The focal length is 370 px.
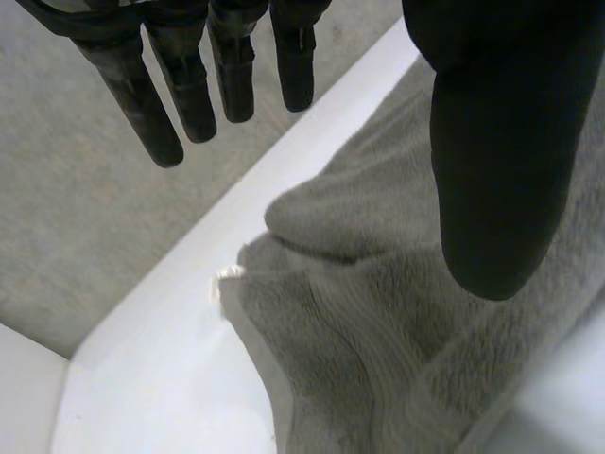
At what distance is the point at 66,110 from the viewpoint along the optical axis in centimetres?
56.8

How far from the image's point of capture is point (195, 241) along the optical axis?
622 millimetres

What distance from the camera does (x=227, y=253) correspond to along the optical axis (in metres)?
0.494

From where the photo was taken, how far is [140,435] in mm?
334

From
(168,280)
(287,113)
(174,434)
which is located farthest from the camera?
(287,113)

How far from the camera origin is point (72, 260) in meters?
0.619

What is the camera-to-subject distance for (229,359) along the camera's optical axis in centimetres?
32.6

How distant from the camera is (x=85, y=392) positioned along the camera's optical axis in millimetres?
491

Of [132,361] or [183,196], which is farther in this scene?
[183,196]

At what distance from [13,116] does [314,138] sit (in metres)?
0.448

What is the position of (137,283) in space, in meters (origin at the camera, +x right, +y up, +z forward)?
(-0.301, -0.096, 0.671)

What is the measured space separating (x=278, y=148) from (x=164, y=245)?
0.272 metres

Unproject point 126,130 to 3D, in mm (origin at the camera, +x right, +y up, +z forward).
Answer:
(-292, 165, 607)

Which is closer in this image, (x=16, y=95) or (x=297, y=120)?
(x=16, y=95)

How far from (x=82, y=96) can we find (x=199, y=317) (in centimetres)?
41.1

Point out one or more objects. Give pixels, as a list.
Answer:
- white tag [228,274]

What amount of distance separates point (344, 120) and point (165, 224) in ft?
1.197

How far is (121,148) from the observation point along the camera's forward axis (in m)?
0.612
